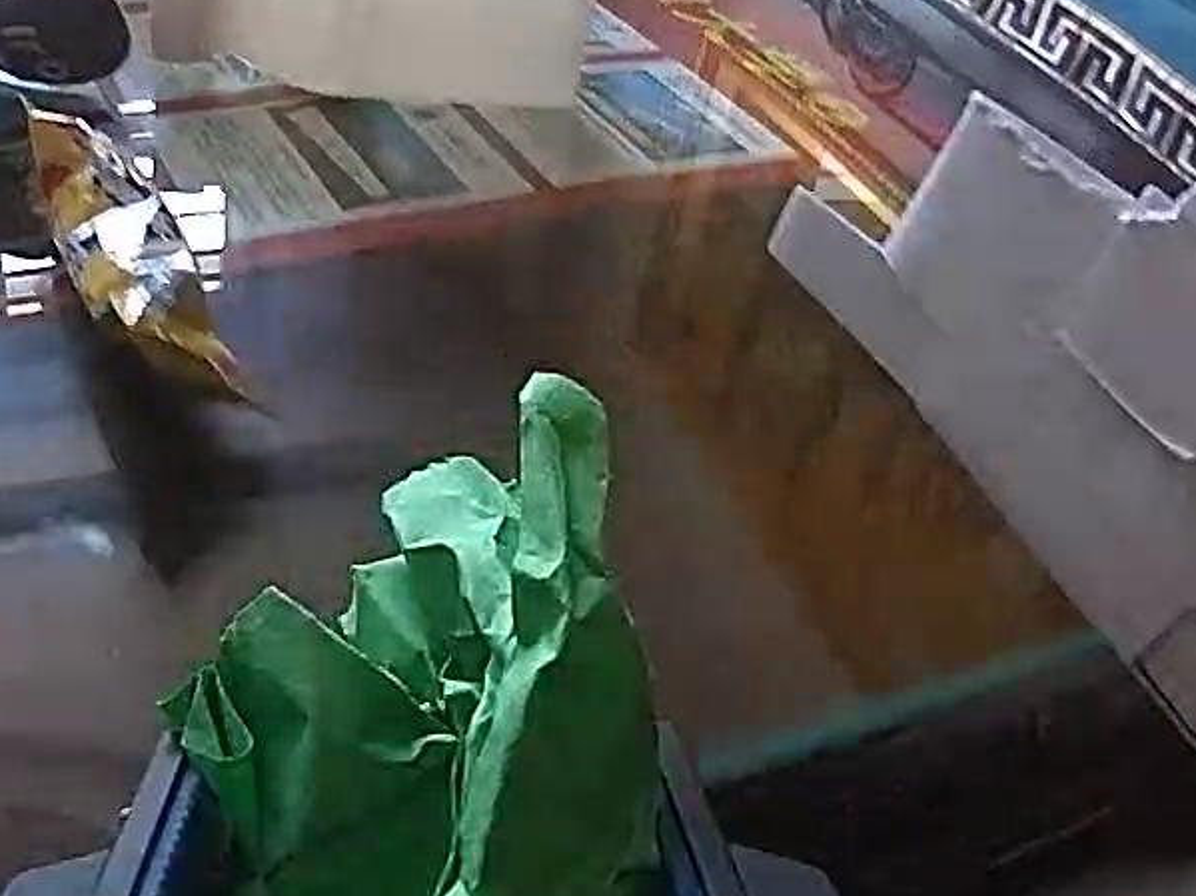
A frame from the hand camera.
Should the camera pan right to bring the brown wrapper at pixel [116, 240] to the centre of the shot?
Answer:
No
To move the brown wrapper toward the middle of the image, do I slide it left or right?
Answer:
Right
